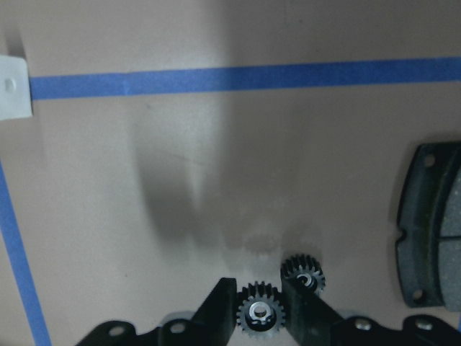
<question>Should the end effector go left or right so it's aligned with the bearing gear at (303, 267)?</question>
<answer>right</answer>
